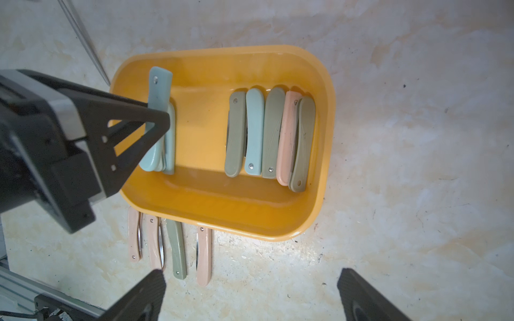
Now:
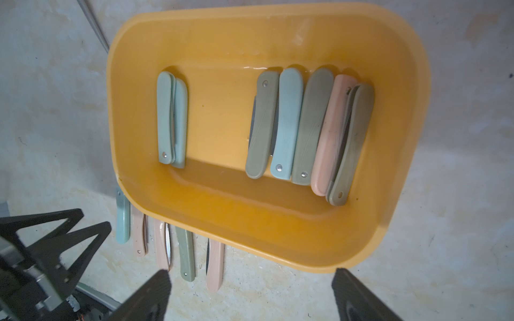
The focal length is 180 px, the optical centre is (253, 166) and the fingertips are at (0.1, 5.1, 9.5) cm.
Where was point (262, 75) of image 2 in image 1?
[232, 94]
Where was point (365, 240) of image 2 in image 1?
[311, 209]
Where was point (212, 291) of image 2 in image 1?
[203, 286]
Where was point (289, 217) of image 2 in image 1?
[264, 207]
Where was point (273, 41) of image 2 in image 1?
[239, 70]
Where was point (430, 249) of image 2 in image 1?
[374, 221]
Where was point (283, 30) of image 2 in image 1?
[242, 63]
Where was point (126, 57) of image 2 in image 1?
[124, 86]
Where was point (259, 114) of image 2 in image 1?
[233, 124]
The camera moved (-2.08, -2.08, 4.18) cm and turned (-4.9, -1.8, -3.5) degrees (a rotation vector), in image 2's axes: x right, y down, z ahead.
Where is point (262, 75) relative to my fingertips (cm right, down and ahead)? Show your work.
In image 1: (232, 94)
Lens distortion: small
With the camera's turn undone = (232, 94) rotated by (4.9, 1.8, 3.5) degrees = (242, 75)
Disparity in x = 242 - 262 = -20 px
Pixels from centre = 242 - 253 = -11 px
Depth = (focal length × move right - pixels from centre × move ahead) / disparity = (180 × (-2.08) - (-11) × 4.18) / (-20) = (-374.4 - (-45.98)) / (-20) = -328.42 / (-20) = 16.4 cm
Right of the camera ≈ 0.8 cm
Down from the camera ≈ -7.8 cm
Offset = (right, down, depth) - fingertips = (0.8, -7.8, 16.4) - (0.1, 5.1, 9.5) = (0.7, -12.9, 6.9) cm
Between the fingers? no
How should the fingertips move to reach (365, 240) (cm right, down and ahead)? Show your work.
In image 1: (311, 209)
Lens distortion: small
With the camera's turn undone = (311, 209) rotated by (4.9, 1.8, 3.5) degrees = (314, 197)
Disparity in x = 314 - 365 = -51 px
Pixels from centre = 314 - 253 = 61 px
Depth = (focal length × move right - pixels from centre × move ahead) / disparity = (180 × (-2.08) - 61 × 4.18) / (-51) = (-374.4 - 254.98) / (-51) = -629.38 / (-51) = 12.3 cm
Right of the camera ≈ 7.7 cm
Down from the camera ≈ 4.7 cm
Offset = (right, down, depth) - fingertips = (7.7, 4.7, 12.3) - (0.1, 5.1, 9.5) = (7.6, -0.4, 2.8) cm
Between the fingers? no
